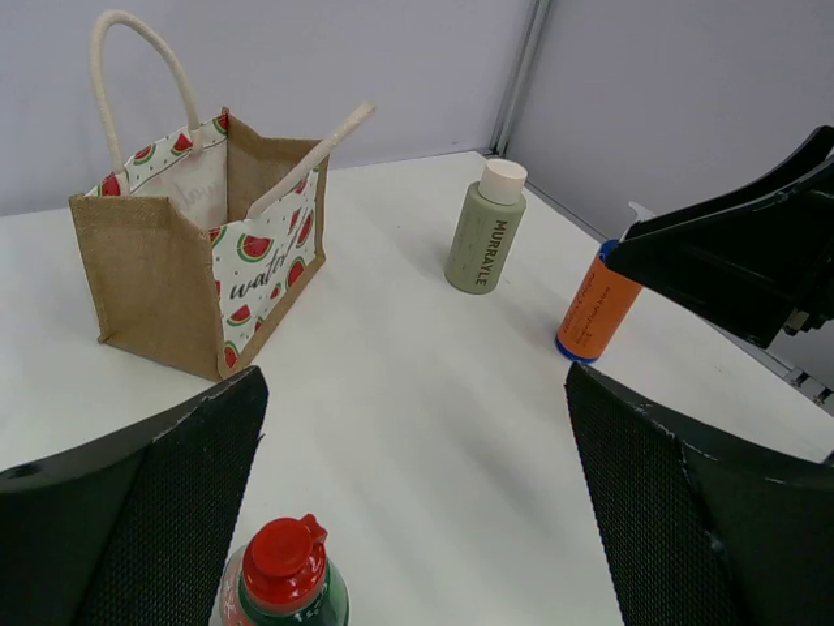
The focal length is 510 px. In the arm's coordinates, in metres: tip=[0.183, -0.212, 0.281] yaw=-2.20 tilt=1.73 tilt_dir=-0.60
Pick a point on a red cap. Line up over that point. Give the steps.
Red cap: at (284, 574)
Spot straight below the gripper: below the picture
Gap right in the picture ≈ -0.033 m
Gap up in the picture ≈ -0.028 m (measured in the arm's xy plane; from this camera angle, the point appears above the landing spot)
Picture right, in the arm's axes = (cos(yaw), sin(yaw)) = (cos(-2.20), sin(-2.20)) = (-0.589, -0.808)
Picture up, in the arm's axes = (-sin(yaw), cos(yaw)) = (0.808, -0.589)
Move = gap right × picture right + gap up × picture up = -0.033 × (-0.589, -0.808) + (-0.028) × (0.808, -0.589) = (-0.003, 0.043) m
Target = tip + move = (0.183, -0.212) + (-0.003, 0.043) = (0.180, -0.169) m
Distance to move = √((-0.003)² + 0.043²) = 0.043 m
Already lined up (within 0.02 m)? 0.043 ≥ 0.02, so no
